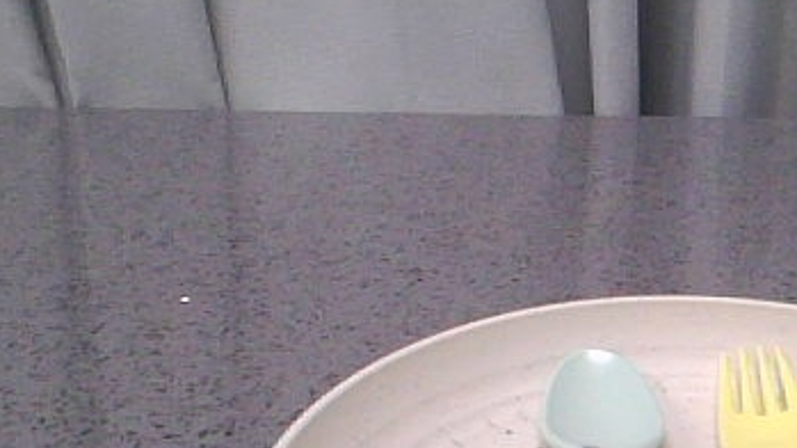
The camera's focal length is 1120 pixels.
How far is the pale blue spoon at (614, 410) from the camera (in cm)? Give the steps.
True span ≈ 3.2 cm
Endpoints: (546, 400), (663, 418)
Span in the image = √((663 - 546)² + (418 - 400)²) = 118 px
Distance = focal length · true span / span in the image = 1120 · 3.2 / 118 = 30.4 cm
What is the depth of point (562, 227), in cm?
47.5
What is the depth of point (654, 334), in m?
0.331
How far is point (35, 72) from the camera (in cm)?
64.5
